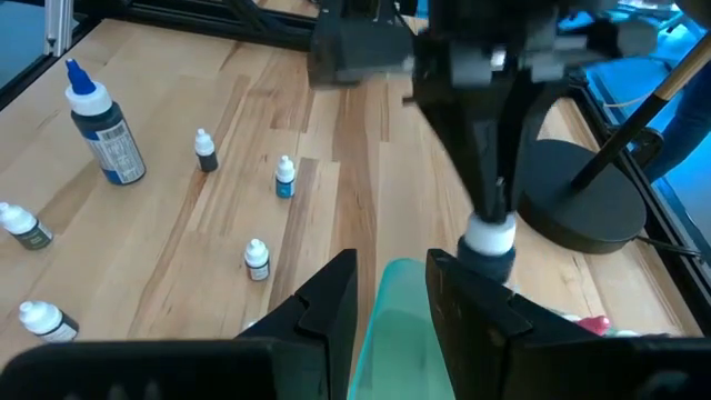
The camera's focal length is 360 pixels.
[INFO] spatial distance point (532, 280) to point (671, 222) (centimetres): 19.8
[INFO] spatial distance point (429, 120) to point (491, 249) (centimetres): 8.2
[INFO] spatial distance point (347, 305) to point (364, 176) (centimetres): 32.6
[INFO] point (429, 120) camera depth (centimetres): 20.6
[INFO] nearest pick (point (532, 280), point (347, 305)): point (347, 305)
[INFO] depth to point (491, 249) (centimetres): 20.7
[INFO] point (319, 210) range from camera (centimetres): 36.4
